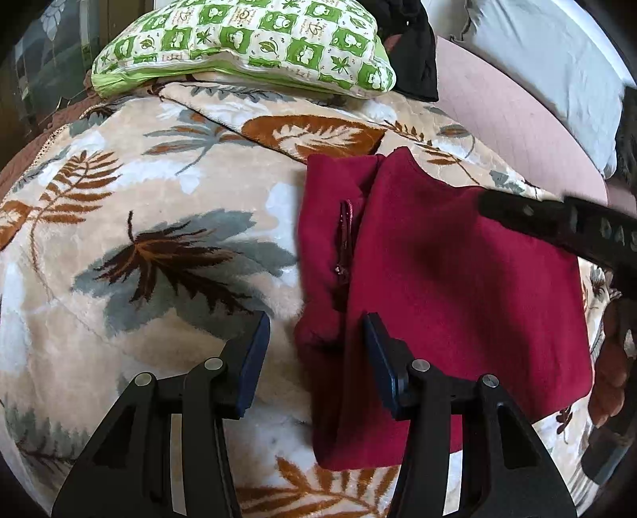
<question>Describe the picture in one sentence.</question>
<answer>A folded dark red garment with a zip lies on a leaf-print blanket, with black gripper jaws in front of it and pillows behind.</answer>
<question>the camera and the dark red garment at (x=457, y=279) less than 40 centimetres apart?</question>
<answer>yes</answer>
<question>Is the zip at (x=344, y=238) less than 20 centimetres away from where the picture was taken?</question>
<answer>yes</answer>
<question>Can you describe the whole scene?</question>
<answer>A cream blanket printed with brown and grey-green leaves is spread out, with a folded dark red garment lying on it. Behind it are a green and white patterned pillow, a black cloth, and pink and pale grey cushions or pillows. Black gripper jaws reach in from the bottom, and another black device with part of a hand is at the right edge.</answer>
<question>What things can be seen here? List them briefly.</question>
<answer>Folded dark red garment, leaf-print blanket, green and white patterned pillow, other cushions, black cloth, black grippers, part of a hand</answer>
